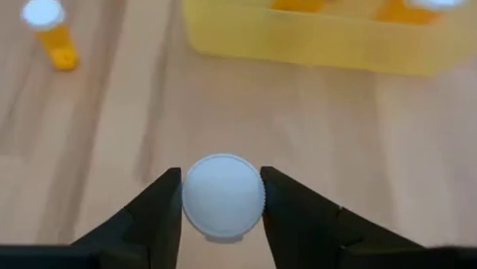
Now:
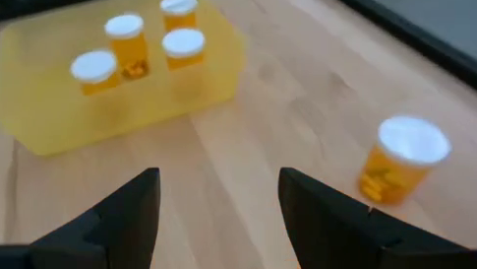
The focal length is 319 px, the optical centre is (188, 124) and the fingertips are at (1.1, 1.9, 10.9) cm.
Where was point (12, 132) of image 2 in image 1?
[189, 16]
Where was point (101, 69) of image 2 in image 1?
out of view
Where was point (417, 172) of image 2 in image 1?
out of view
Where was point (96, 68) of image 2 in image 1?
out of view
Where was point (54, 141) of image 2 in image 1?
[222, 42]
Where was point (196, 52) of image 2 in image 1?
[436, 7]
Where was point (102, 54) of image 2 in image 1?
out of view
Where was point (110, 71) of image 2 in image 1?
out of view
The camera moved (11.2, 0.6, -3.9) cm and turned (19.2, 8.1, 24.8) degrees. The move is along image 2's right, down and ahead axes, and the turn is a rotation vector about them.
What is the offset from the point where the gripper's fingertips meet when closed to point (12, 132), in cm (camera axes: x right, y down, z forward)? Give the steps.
Same point in image 1: (189, 16)
Lens distortion: small
With the camera's turn undone = (189, 16) rotated by (-19.2, -8.1, -24.8) degrees = (124, 142)
Parallax in x = 124 - 12 = 112 px
Pixels from centre = 124 - 188 = -64 px
Depth = (focal length × move right - pixels from centre × move ahead) / parallax = (319 × 11.2 - (-64) × (-3.9)) / 112 = (3572.8 - 249.6) / 112 = 3323.2 / 112 = 29.7 cm
Right of the camera ≈ -16.6 cm
Down from the camera ≈ 0.7 cm
From the fingertips = (right, down, depth) - fingertips = (-16.6, 0.7, 29.7) - (1.1, 1.9, 10.9) = (-17.7, -1.2, 18.8) cm
Between the fingers? no
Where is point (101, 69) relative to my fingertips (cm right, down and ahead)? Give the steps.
Same point in image 1: out of view, so can't triangulate
Depth ≈ 31.3 cm
Right of the camera = (x - centre x) × depth / focal length = (101 - 188) × 31.3 / 319 = -8.5 cm
Down from the camera = (y - centre y) × depth / focal length = (69 - 124) × 31.3 / 319 = -5.4 cm
From the fingertips = (right, down, depth) - fingertips = (-8.5, -5.4, 31.3) - (1.1, 1.9, 10.9) = (-9.6, -7.3, 20.4) cm
Between the fingers? no
